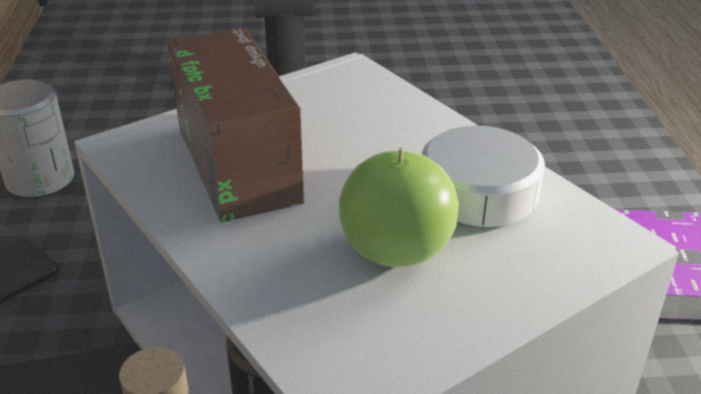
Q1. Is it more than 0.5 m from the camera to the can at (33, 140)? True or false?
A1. true

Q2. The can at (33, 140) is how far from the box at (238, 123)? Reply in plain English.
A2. I'd say 0.419 m.

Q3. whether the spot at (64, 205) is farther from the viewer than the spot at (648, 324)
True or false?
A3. true

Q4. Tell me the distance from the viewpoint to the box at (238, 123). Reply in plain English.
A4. The camera is 0.524 m from the box at (238, 123).

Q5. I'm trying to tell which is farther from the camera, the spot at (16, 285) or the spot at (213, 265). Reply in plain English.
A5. The spot at (16, 285) is more distant.

